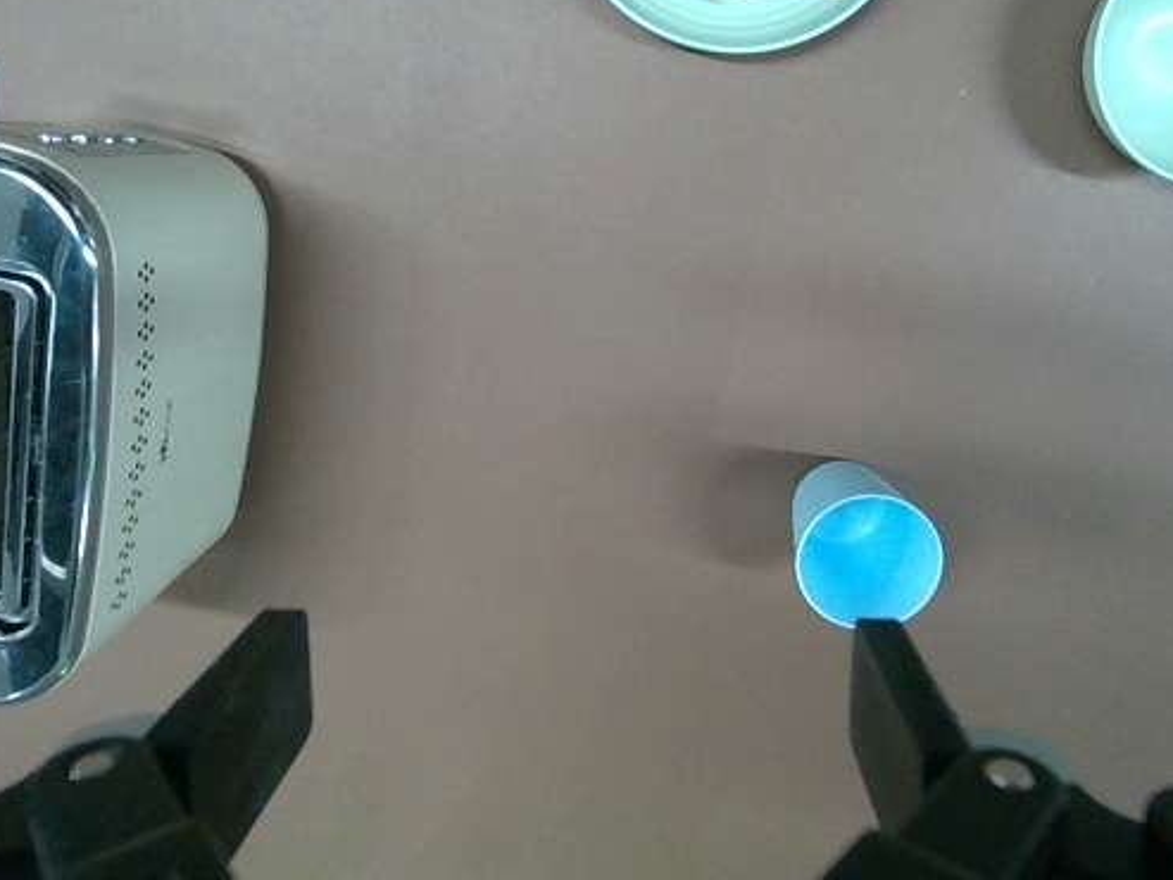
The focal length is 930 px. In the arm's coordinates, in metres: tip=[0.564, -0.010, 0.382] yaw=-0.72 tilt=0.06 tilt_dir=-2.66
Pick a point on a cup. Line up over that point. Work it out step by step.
Cup: pixel (867, 548)
Where the gripper would land: (638, 328)
Offset right in the image ≈ 0.132 m
Offset up in the image ≈ -0.131 m
Image right, in the arm's axes = (cos(yaw), sin(yaw)) = (cos(-0.72), sin(-0.72)) = (0.752, -0.659)
Image up, in the arm's axes = (-sin(yaw), cos(yaw)) = (0.659, 0.752)
Move = offset right × image right + offset up × image up = 0.132 × (0.752, -0.659) + (-0.131) × (0.659, 0.752) = (0.013, -0.185) m
Target = tip + move = (0.564, -0.010) + (0.013, -0.185) = (0.577, -0.195) m
Distance to move = √(0.013² + (-0.185)²) = 0.185 m
Already lined up (within 0.02 m)? 0.185 ≥ 0.02, so no
